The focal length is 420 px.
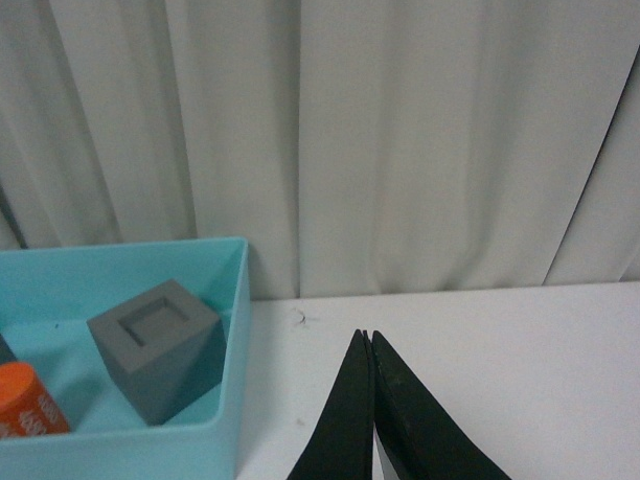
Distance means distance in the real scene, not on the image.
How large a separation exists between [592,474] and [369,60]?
398mm

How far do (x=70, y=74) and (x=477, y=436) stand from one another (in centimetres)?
49.6

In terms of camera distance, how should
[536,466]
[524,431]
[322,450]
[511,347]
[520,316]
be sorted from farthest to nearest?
[520,316], [511,347], [524,431], [536,466], [322,450]

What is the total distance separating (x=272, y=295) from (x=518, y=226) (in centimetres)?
30.7

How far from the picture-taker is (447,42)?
0.37m

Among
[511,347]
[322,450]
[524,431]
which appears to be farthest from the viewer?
[511,347]

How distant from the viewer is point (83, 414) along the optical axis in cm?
39.1

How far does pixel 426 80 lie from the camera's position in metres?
0.39

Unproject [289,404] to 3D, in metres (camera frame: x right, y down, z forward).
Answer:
(-0.030, 0.160, 0.402)

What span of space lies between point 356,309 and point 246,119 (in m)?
0.26

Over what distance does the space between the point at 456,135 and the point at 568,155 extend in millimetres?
118

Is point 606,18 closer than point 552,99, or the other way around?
point 606,18

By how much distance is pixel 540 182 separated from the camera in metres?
0.44

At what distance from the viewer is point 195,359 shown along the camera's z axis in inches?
14.85

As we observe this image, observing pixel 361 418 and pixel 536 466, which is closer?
pixel 361 418

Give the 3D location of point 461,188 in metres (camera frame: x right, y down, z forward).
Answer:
(0.154, -0.056, 0.454)

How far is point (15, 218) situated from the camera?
0.46 meters

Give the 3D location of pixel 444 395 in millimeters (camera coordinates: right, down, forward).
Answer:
(124, 155, 410)

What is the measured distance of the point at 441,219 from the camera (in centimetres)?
47.8

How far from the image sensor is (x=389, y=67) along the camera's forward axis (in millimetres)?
372

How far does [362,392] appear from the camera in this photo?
2.98 inches

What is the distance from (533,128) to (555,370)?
0.25 m

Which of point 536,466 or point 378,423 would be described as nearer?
point 378,423
